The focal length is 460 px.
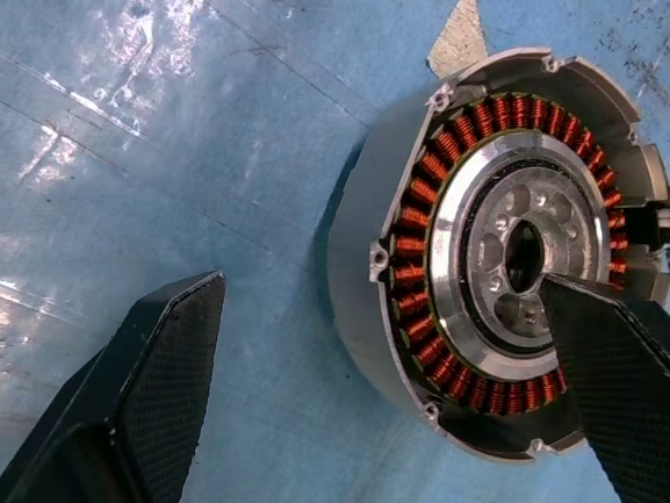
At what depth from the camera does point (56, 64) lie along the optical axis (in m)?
0.091

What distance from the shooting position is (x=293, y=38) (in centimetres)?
11.5

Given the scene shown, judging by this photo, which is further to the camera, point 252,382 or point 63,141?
point 252,382

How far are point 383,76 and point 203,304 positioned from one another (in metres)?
0.082

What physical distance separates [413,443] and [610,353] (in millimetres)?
81

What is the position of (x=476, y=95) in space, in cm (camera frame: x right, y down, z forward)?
(3.2, -3.6, 10.4)

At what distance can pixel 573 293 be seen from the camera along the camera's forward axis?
0.289ft

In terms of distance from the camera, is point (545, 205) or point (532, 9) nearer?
point (545, 205)

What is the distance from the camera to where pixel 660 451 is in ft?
0.214

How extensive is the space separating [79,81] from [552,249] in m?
0.118

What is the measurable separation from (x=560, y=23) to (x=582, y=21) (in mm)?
12

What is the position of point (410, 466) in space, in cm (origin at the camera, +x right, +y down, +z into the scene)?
(2.3, 6.6, 14.2)

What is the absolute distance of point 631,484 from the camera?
0.235 ft

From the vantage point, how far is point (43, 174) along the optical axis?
9.1 cm

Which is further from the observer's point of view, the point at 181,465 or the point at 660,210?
the point at 660,210

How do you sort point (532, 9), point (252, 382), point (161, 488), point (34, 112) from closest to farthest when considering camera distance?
point (161, 488) < point (34, 112) < point (252, 382) < point (532, 9)

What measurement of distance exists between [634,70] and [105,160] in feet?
0.631

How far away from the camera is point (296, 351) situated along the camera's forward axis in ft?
0.394

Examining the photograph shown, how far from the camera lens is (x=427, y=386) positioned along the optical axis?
11.1 cm

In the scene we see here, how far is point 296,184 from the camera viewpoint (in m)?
0.117

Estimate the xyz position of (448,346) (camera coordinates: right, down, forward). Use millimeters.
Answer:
(27, 23, 110)

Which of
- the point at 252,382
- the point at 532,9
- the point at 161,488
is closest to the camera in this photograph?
the point at 161,488

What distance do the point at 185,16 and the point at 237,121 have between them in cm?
2.6
